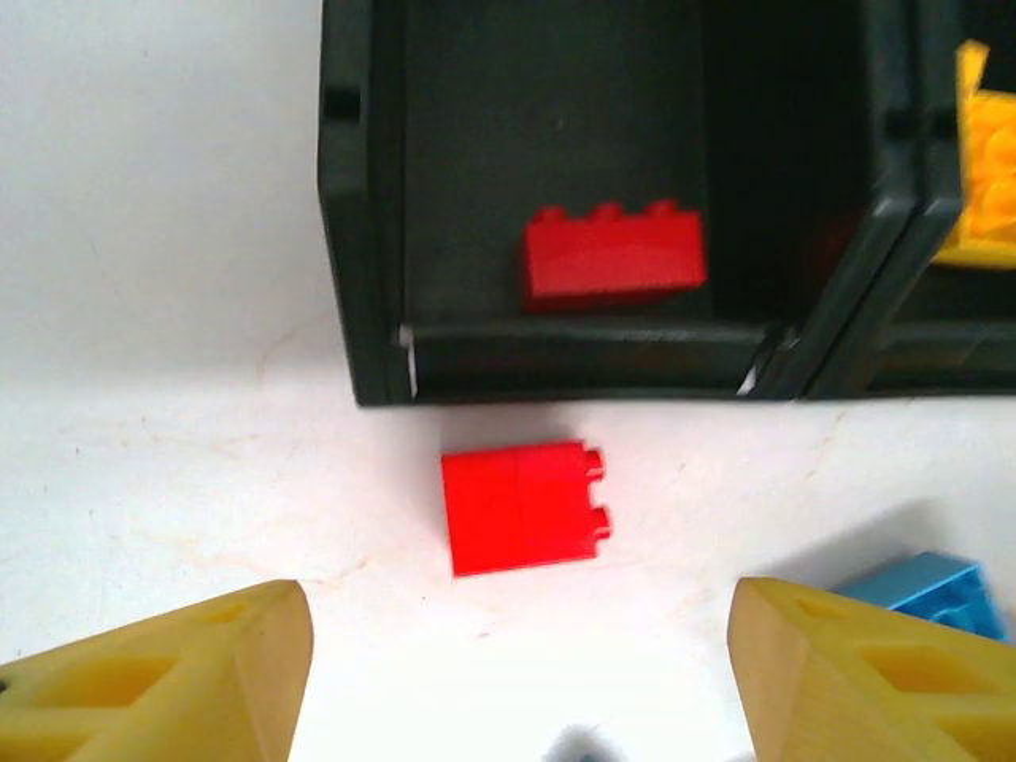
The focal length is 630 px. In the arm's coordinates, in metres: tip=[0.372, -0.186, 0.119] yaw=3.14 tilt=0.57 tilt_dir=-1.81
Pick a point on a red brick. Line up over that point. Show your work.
Red brick: at (523, 505)
Going straight down, the gripper lands at: (481, 543)
Offset right in the picture ≈ 0.011 m
Offset up in the picture ≈ 0.010 m
Picture right, in the arm's axes = (cos(yaw), sin(yaw)) = (cos(3.14), sin(3.14)) = (-1.000, 0.002)
Picture up, in the arm's axes = (-sin(yaw), cos(yaw)) = (-0.002, -1.000)
Move = offset right × picture right + offset up × picture up = 0.011 × (-1.000, 0.002) + 0.010 × (-0.002, -1.000) = (-0.011, -0.010) m
New position = tip + move = (0.372, -0.186) + (-0.011, -0.010) = (0.361, -0.196) m
Length of the move = √((-0.011)² + (-0.010)²) = 0.015 m
Lined up before the move (within 0.02 m)? 0.015 < 0.02, so yes
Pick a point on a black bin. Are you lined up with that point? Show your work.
Black bin: at (362, 238)
Going straight down, the gripper lands at: (481, 543)
Offset right in the picture ≈ -0.026 m
Offset up in the picture ≈ 0.067 m
Picture right, in the arm's axes = (cos(yaw), sin(yaw)) = (cos(3.14), sin(3.14)) = (-1.000, 0.002)
Picture up, in the arm's axes = (-sin(yaw), cos(yaw)) = (-0.002, -1.000)
Move = offset right × picture right + offset up × picture up = -0.026 × (-1.000, 0.002) + 0.067 × (-0.002, -1.000) = (0.026, -0.067) m
New position = tip + move = (0.372, -0.186) + (0.026, -0.067) = (0.398, -0.253) m
Length of the move = √(0.026² + (-0.067)²) = 0.072 m
Lined up (within 0.02 m)? 0.072 ≥ 0.02, so no
